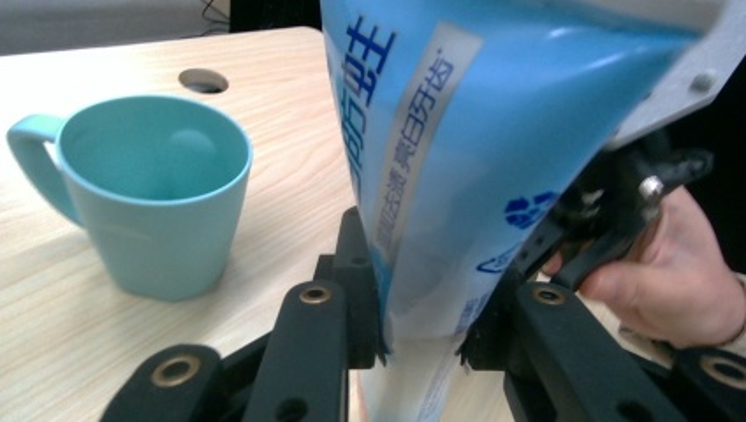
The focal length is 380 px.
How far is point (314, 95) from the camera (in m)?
0.465
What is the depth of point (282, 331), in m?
0.063
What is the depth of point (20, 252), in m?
0.232
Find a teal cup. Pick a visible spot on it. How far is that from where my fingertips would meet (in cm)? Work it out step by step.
Where the fingertips would meet: pixel (405, 236), depth ~ 11.4 cm
Teal cup: pixel (143, 180), depth ~ 24.2 cm
Forward = object depth - fingertip depth = 24.2 - 11.4 = 12.8 cm
Right of the fingertips ~ -15.6 cm
Down from the fingertips ~ -2.7 cm
Straight-line distance = sqrt(forward**2 + right**2 + down**2) = sqrt(12.8**2 + (-15.6)**2 + (-2.7)**2) = 20.4 cm
